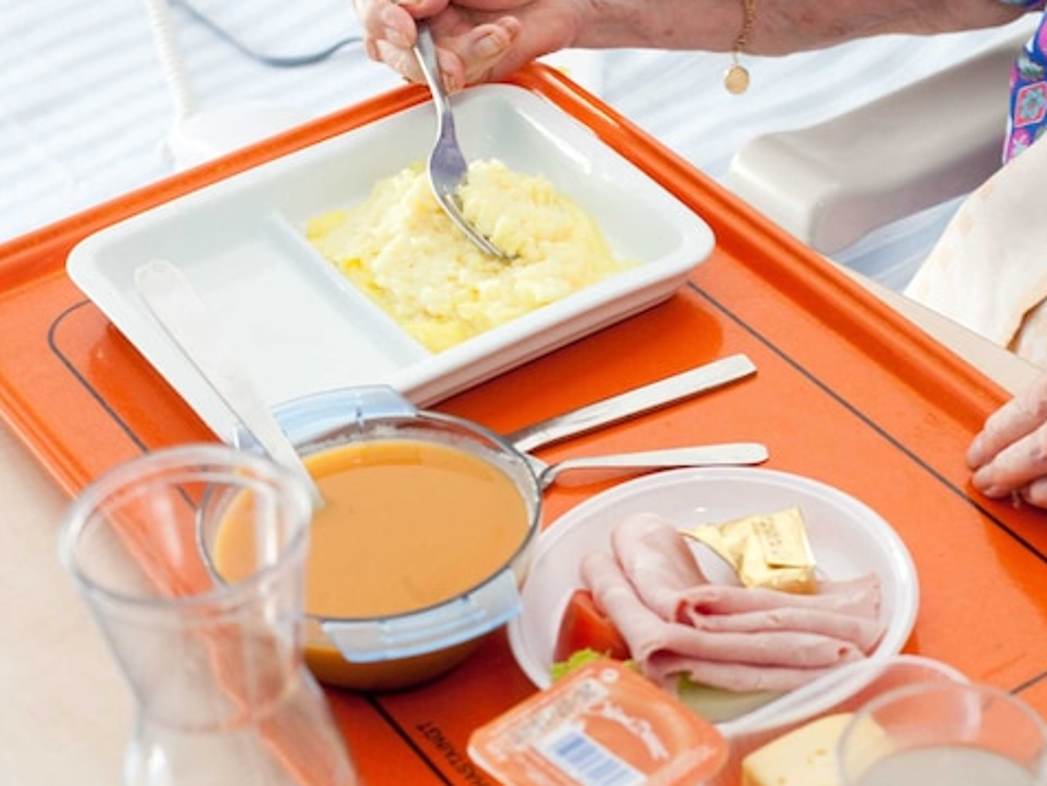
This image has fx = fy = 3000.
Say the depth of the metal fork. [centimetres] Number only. 121.3
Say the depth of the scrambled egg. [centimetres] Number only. 114.9
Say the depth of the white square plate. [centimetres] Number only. 114.9
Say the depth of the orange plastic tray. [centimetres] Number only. 109.7
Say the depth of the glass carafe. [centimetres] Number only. 86.0
